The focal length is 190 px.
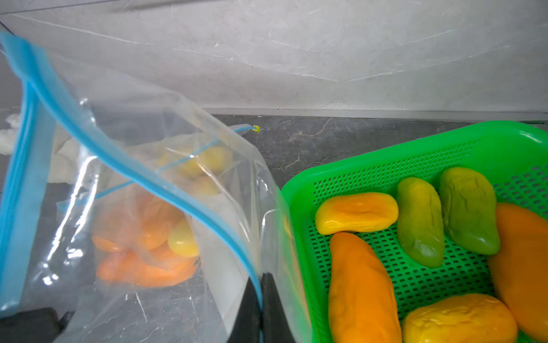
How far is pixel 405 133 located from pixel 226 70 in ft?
1.281

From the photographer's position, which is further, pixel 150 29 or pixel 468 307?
pixel 150 29

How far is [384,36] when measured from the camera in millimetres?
307

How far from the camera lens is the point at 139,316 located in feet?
1.030

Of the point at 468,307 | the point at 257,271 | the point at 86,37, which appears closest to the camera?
the point at 257,271

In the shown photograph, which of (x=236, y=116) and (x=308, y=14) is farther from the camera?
(x=236, y=116)

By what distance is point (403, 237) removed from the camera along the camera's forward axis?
27.5 cm

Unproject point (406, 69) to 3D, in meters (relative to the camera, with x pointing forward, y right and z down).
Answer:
(0.344, 0.258, -0.172)

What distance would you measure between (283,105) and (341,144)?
167 millimetres

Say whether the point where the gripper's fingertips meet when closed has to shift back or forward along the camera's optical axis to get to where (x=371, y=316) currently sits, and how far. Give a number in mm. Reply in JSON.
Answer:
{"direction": "forward", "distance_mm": 121}

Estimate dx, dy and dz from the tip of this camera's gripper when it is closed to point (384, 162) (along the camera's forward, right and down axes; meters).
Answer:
(0.185, 0.176, -0.064)

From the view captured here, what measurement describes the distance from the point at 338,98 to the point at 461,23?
0.642ft

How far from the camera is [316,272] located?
300 mm

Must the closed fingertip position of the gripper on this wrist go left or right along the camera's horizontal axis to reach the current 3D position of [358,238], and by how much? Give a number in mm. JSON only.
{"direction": "right", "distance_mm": 138}

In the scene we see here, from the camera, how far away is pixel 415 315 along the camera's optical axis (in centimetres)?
23.6

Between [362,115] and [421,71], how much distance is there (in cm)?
11.8

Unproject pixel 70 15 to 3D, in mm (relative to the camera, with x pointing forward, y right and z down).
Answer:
(375, -378, -287)

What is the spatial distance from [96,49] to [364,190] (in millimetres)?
625

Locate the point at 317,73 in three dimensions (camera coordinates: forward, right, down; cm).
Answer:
(37.9, 10.7, -18.2)

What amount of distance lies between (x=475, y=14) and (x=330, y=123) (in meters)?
0.238

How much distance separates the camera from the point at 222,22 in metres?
0.335

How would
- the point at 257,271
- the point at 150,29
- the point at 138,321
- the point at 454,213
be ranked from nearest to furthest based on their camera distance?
the point at 257,271 → the point at 454,213 → the point at 138,321 → the point at 150,29

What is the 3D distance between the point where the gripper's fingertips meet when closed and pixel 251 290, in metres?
0.017

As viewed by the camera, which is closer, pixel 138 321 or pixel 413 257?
pixel 413 257

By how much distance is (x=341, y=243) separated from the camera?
281 millimetres

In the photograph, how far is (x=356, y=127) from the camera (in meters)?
0.406

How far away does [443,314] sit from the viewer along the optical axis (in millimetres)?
224
